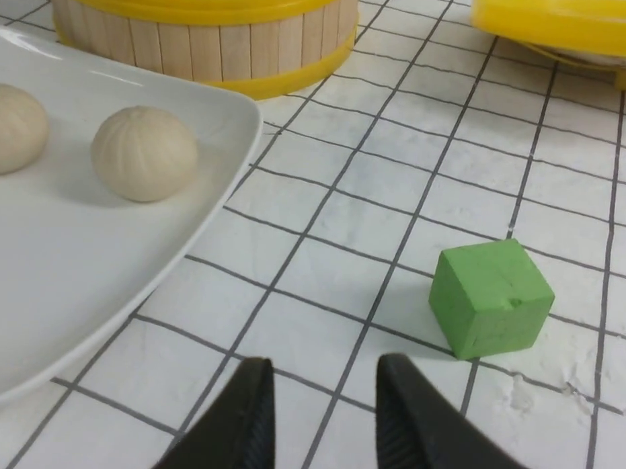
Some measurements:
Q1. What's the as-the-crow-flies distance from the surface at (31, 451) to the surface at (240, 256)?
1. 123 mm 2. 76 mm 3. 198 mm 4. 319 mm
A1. 1

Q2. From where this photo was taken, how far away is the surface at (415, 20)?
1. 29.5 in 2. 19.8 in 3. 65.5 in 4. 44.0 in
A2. 2

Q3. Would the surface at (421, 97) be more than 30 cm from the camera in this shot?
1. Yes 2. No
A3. 1

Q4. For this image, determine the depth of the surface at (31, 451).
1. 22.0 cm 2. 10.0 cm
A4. 1

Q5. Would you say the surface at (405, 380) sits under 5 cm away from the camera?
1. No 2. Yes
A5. 1

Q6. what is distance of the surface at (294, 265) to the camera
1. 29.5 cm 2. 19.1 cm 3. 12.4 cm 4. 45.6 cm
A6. 1

